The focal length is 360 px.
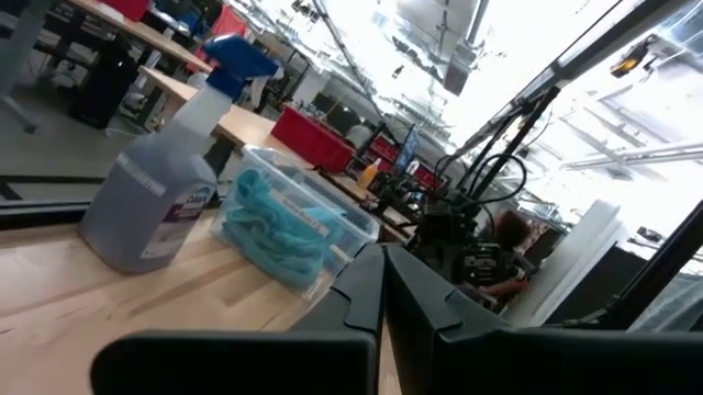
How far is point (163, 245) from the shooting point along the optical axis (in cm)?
39.1

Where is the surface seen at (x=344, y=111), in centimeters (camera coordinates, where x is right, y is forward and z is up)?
(-14.6, 522.9, 131.1)

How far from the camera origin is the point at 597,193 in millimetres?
4942

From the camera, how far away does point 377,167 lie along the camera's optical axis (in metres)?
2.756

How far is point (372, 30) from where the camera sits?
205.96 inches

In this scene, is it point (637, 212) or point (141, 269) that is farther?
point (637, 212)

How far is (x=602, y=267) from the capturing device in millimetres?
3413

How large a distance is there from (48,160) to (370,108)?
155.73 inches

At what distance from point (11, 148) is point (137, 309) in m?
2.425

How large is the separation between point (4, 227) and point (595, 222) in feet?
17.628

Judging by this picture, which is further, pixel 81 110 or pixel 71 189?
pixel 81 110

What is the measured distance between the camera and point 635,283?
2.158 ft

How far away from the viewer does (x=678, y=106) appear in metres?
3.397

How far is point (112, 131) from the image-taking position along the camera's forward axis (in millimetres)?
3066

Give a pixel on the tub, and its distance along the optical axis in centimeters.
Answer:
(288, 224), 55.0 centimeters

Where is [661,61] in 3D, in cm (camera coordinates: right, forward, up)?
(255.6, 292.5, 115.3)

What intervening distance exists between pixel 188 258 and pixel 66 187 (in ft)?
6.764
